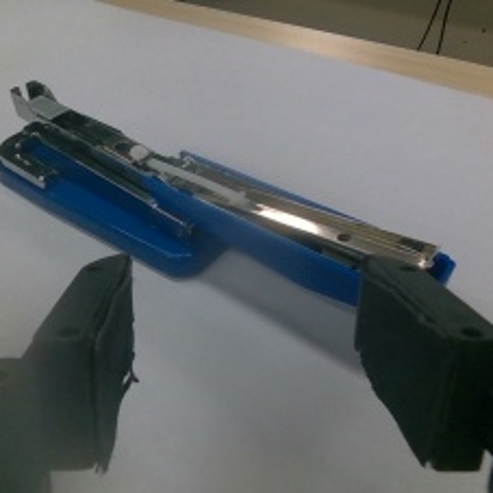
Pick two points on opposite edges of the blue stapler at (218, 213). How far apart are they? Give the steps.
Actual size ≈ 4.3 cm
Edges: (193, 275), (235, 173)
Size in the image = √((235 - 193)² + (275 - 173)²) = 110 px
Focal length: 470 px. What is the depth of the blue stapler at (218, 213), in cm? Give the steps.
Distance = focal length · actual size / size in the image = 470 · 4.3 / 110 = 18.4 cm
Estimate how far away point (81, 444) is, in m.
0.075
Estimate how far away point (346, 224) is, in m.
0.154
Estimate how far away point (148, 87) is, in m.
0.315
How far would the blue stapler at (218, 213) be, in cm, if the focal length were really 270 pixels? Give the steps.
Distance = focal length · actual size / size in the image = 270 · 4.3 / 110 = 10.6 cm
